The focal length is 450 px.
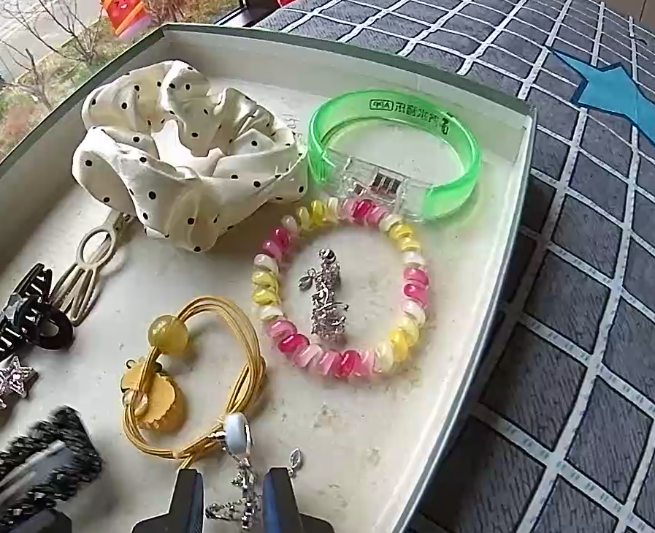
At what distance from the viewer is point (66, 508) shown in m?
0.115

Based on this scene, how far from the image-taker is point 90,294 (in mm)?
158

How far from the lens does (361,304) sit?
0.161 m

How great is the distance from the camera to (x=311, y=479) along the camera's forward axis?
0.414ft

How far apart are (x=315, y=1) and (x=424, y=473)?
34.9 cm

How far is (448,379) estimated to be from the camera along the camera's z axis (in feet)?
0.475

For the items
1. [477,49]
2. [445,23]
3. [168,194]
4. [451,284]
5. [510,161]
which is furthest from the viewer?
[445,23]

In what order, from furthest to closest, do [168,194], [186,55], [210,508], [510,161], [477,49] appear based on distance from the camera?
[477,49] > [186,55] > [510,161] > [168,194] > [210,508]

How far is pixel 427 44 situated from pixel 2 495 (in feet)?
1.110

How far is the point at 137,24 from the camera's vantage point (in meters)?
0.871

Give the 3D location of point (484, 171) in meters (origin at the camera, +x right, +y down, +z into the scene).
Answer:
(0.076, -0.048, 0.204)

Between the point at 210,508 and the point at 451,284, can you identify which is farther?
the point at 451,284

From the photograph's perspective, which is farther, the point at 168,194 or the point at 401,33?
the point at 401,33

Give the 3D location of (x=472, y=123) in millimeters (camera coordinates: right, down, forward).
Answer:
(70, -70, 199)

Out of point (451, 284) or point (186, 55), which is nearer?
point (451, 284)

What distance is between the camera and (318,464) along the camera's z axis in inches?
5.08

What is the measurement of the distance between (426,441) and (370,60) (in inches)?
6.78

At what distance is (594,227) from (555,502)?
5.13 inches

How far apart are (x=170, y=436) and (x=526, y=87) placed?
0.941ft

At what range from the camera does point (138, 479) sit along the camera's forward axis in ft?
0.402

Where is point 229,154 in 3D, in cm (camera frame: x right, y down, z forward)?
(-3.8, -4.7, 17.8)

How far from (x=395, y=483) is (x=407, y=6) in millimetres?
353

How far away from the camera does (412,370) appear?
0.148m
